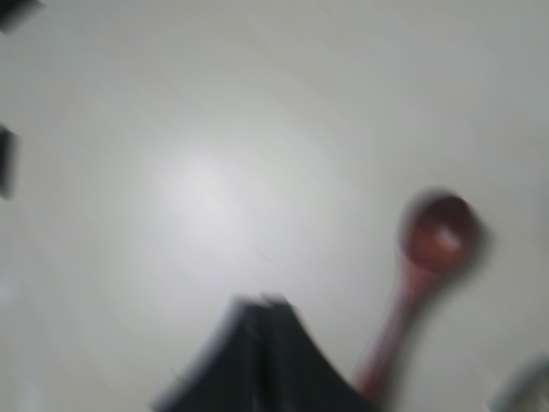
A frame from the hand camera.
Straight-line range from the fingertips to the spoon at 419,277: 0.181 meters.
